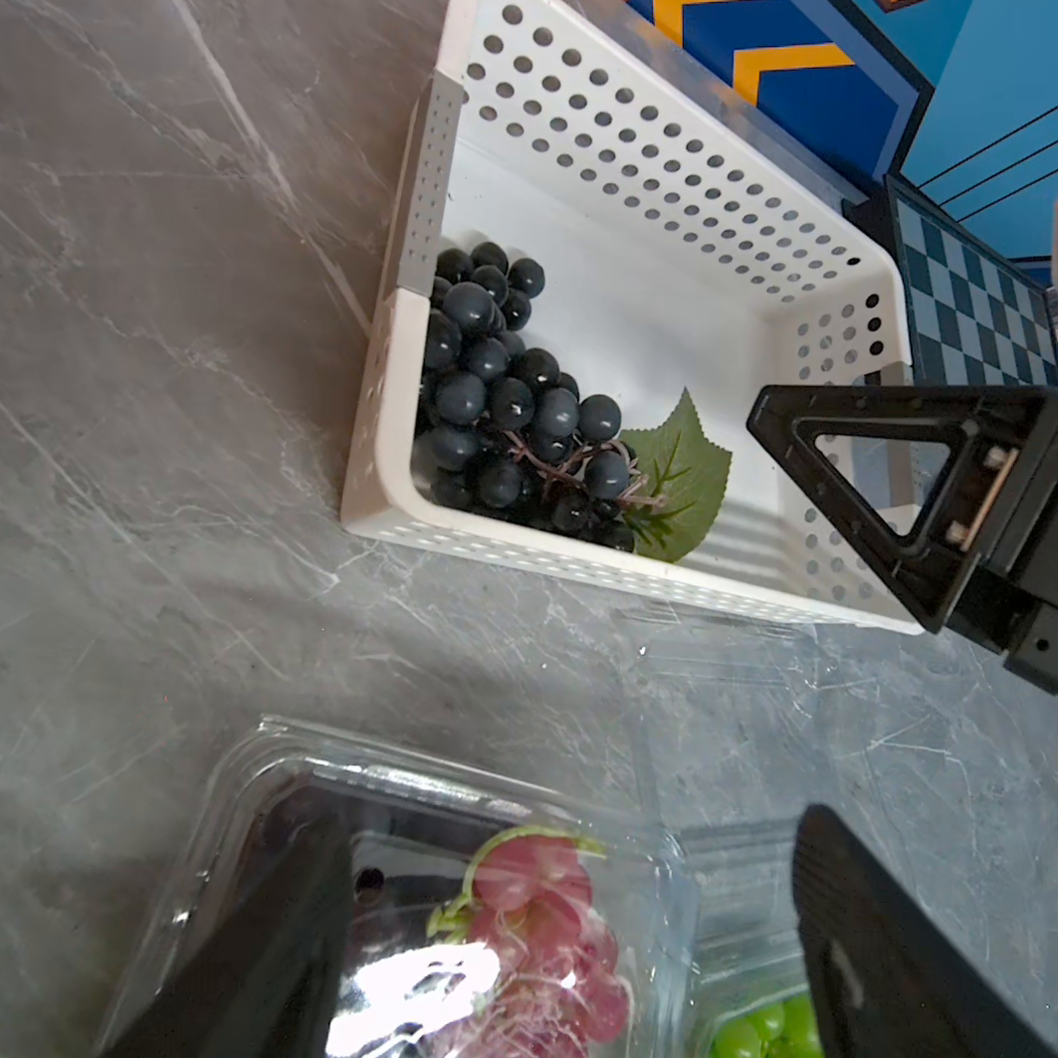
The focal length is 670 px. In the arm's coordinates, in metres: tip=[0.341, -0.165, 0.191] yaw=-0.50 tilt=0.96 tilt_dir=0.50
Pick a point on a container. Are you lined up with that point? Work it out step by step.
Container: pixel (424, 809)
Spot straight below the gripper: (269, 752)
Gap right in the image ≈ 0.028 m
Gap up in the image ≈ -0.011 m
Image right, in the arm's axes = (cos(yaw), sin(yaw)) = (cos(-0.50), sin(-0.50)) = (0.878, -0.479)
Image up, in the arm's axes = (-sin(yaw), cos(yaw)) = (0.479, 0.878)
Move = gap right · image right + gap up · image up = 0.028 · (0.878, -0.479) + (-0.011) · (0.479, 0.878) = (0.019, -0.023) m
Target = tip + move = (0.341, -0.165) + (0.019, -0.023) = (0.360, -0.188) m
Length of the move = √(0.019² + (-0.023)²) = 0.030 m
Lined up (within 0.02 m)? 0.030 ≥ 0.02, so no
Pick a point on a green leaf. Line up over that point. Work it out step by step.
Green leaf: pixel (683, 465)
Spot straight below the gripper: (269, 752)
Gap right in the image ≈ 0.150 m
Gap up in the image ≈ 0.109 m
Image right, in the arm's axes = (cos(yaw), sin(yaw)) = (cos(-0.50), sin(-0.50)) = (0.878, -0.479)
Image up, in the arm's axes = (-sin(yaw), cos(yaw)) = (0.479, 0.878)
Move = gap right · image right + gap up · image up = 0.150 · (0.878, -0.479) + 0.109 · (0.479, 0.878) = (0.184, 0.024) m
Target = tip + move = (0.341, -0.165) + (0.184, 0.024) = (0.525, -0.141) m
Length of the move = √(0.184² + 0.024²) = 0.186 m
Lined up before the move (within 0.02 m)? 0.186 ≥ 0.02, so no
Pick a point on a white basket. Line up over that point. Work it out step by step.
White basket: pixel (730, 295)
Spot straight below the gripper: (269, 752)
Gap right in the image ≈ 0.244 m
Gap up in the image ≈ 0.242 m
Image right, in the arm's axes = (cos(yaw), sin(yaw)) = (cos(-0.50), sin(-0.50)) = (0.878, -0.479)
Image up, in the arm's axes = (-sin(yaw), cos(yaw)) = (0.479, 0.878)
Move = gap right · image right + gap up · image up = 0.244 · (0.878, -0.479) + 0.242 · (0.479, 0.878) = (0.330, 0.096) m
Target = tip + move = (0.341, -0.165) + (0.330, 0.096) = (0.671, -0.069) m
Length of the move = √(0.330² + 0.096²) = 0.344 m
Lined up before the move (within 0.02 m)? 0.344 ≥ 0.02, so no
